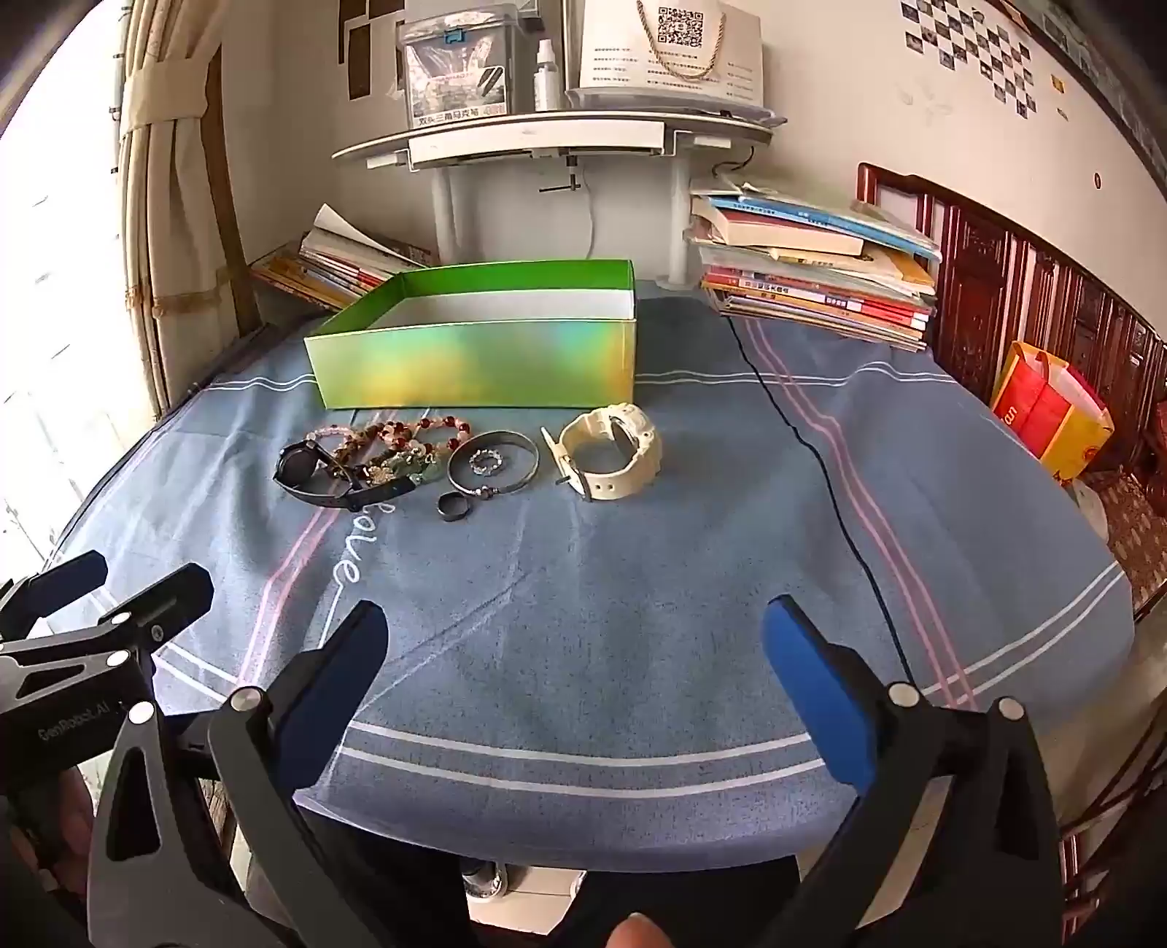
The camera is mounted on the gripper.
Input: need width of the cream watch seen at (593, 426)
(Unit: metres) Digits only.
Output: 0.061
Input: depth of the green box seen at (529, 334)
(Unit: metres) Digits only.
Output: 0.303
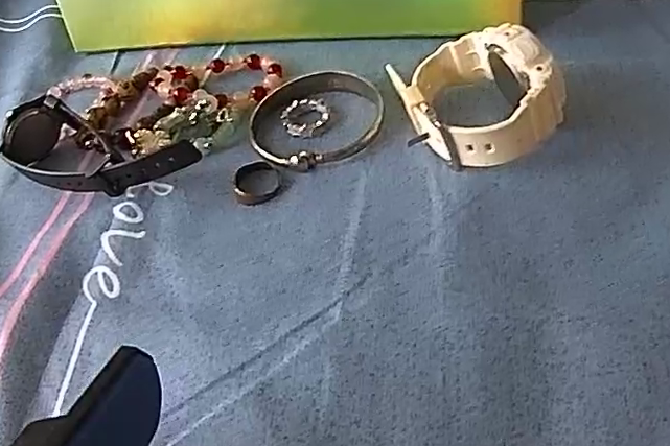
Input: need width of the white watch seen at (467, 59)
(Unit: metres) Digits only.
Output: 0.062
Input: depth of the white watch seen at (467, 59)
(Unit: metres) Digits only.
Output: 0.281
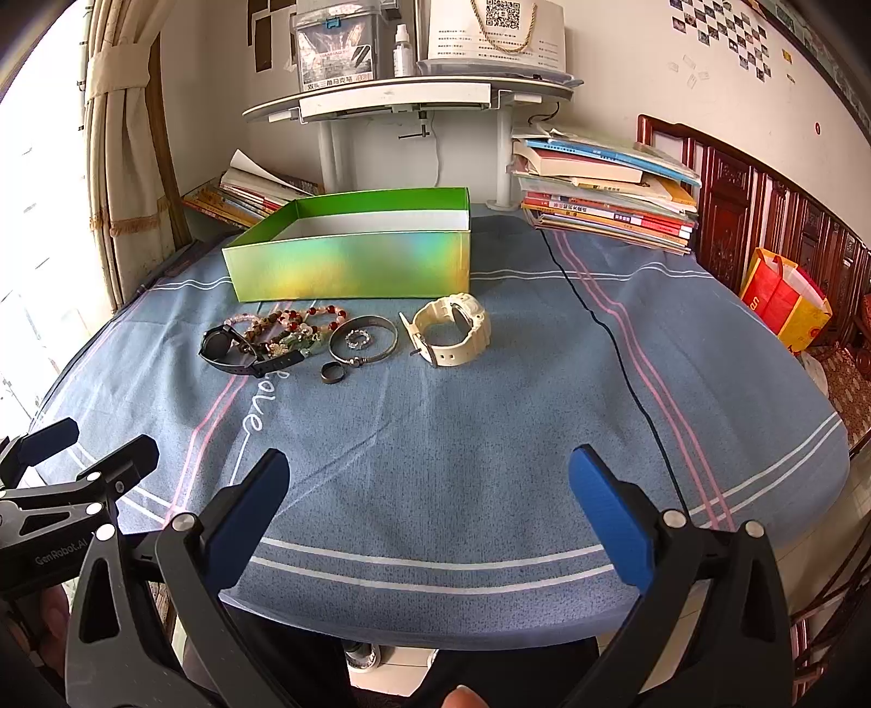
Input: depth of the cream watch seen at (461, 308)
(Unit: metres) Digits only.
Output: 0.263
